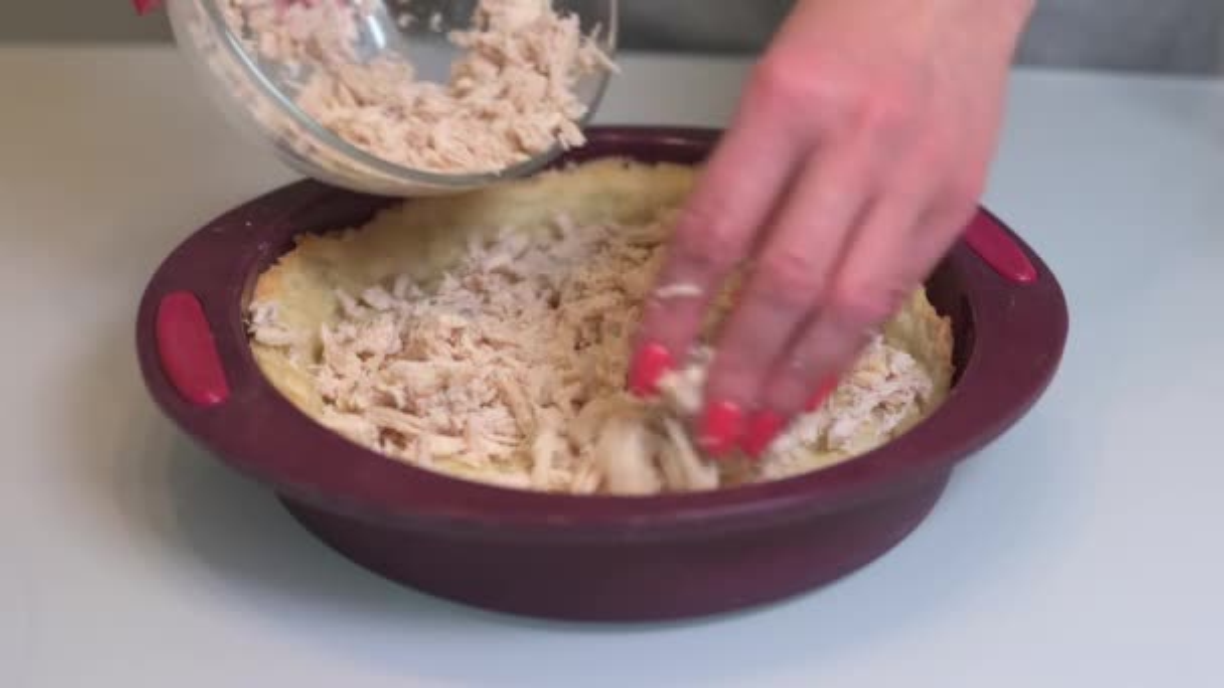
> How far into the scene is the cooked dough at (x=546, y=340), counting from the camera?
I'd say 88cm.
> The purple baking dish at (x=580, y=530) nearer to the lens than point (x=174, y=216)? Reply YES or NO.
YES
> Length of the straight line joining the cooked dough at (x=546, y=340) and the purple baking dish at (x=580, y=530)?
Best guess: 20cm.
> I'd like the distance from the camera to the red handle on dish at (x=190, y=351).
77cm or so.
